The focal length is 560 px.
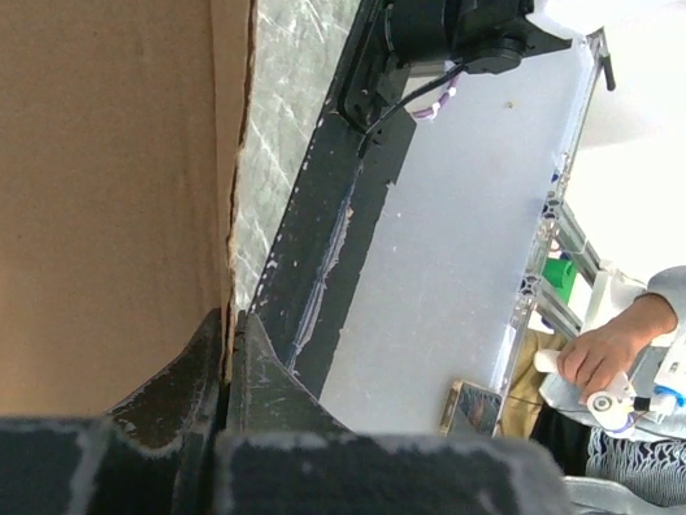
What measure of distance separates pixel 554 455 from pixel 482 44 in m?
1.095

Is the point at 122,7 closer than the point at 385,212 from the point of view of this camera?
Yes

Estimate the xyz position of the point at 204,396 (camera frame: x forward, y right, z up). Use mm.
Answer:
(86, -22, -22)

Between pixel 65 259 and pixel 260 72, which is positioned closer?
pixel 65 259

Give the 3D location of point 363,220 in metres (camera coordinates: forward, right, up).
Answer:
(0.514, 0.016, 0.033)

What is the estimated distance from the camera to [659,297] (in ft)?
2.963

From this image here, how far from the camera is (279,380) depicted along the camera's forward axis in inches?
3.73

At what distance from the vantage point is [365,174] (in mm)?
508

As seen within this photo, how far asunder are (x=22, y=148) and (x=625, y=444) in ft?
4.175

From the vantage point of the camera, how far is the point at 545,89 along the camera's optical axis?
805 millimetres

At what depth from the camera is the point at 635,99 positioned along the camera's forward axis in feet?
4.364

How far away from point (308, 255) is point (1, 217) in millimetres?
263

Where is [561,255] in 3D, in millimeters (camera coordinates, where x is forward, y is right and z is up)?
(958, 346, 3)

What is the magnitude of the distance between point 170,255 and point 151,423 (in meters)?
0.194

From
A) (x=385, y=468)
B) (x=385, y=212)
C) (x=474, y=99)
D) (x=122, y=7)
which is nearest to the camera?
(x=385, y=468)

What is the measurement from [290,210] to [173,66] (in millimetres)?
208

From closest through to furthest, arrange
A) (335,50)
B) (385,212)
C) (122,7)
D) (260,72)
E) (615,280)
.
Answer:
(122,7) → (260,72) → (335,50) → (385,212) → (615,280)

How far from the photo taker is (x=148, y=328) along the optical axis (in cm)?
26.4

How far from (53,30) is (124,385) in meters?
0.168

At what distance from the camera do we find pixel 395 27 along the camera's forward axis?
1.560ft

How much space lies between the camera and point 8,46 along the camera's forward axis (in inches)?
8.72

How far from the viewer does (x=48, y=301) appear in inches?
9.93

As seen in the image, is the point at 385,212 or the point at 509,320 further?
the point at 509,320
